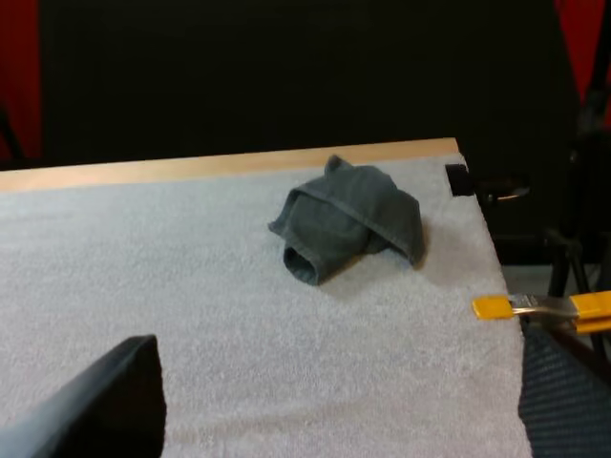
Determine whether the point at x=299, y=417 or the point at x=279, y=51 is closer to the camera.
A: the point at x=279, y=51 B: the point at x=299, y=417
B
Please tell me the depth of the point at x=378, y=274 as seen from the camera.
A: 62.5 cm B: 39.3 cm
A
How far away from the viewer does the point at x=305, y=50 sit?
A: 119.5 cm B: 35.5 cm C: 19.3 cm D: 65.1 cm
A
